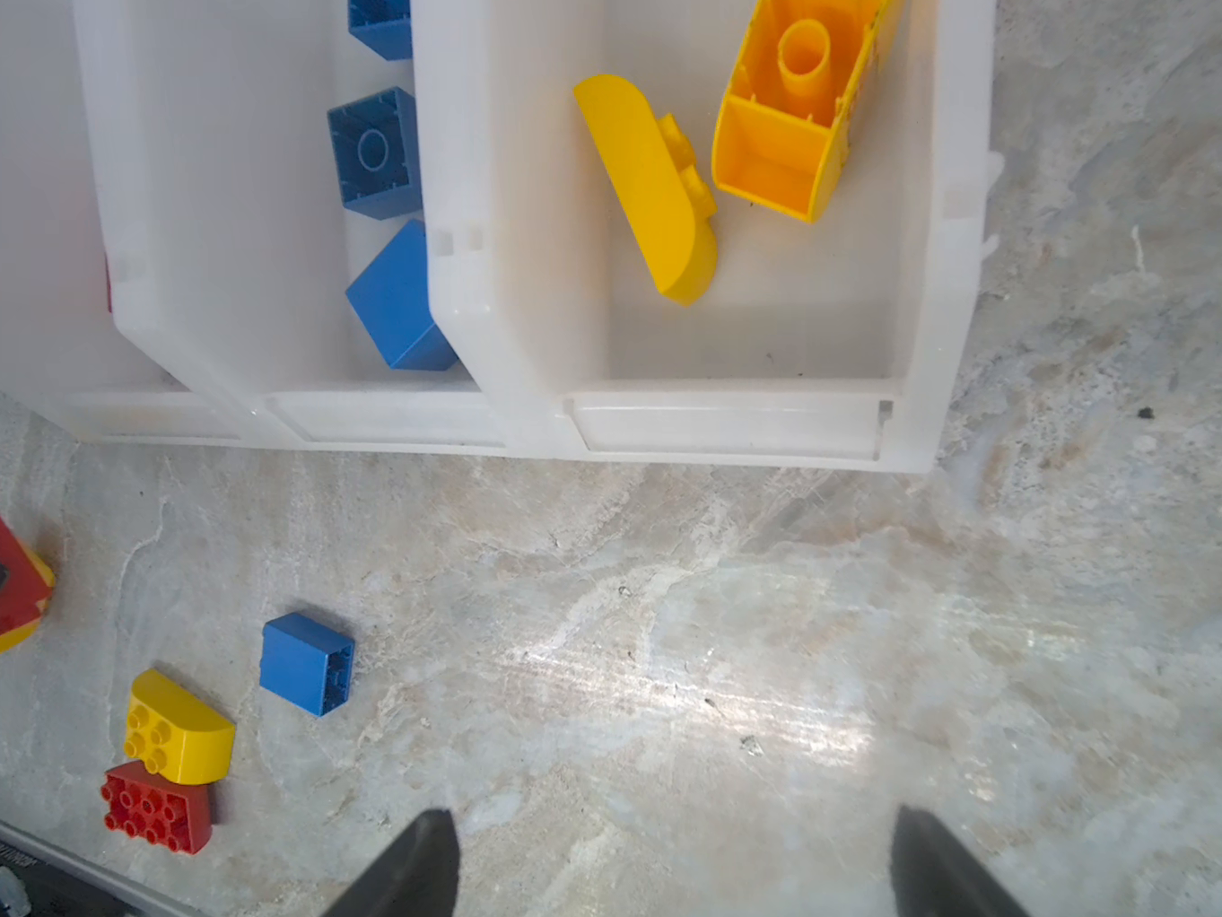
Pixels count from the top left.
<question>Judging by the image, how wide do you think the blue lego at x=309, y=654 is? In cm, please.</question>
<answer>4.3 cm</answer>
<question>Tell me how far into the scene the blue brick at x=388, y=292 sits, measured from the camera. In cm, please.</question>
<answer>21.2 cm</answer>
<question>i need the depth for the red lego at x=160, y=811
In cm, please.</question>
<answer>32.1 cm</answer>
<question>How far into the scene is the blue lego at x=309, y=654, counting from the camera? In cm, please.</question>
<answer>27.6 cm</answer>
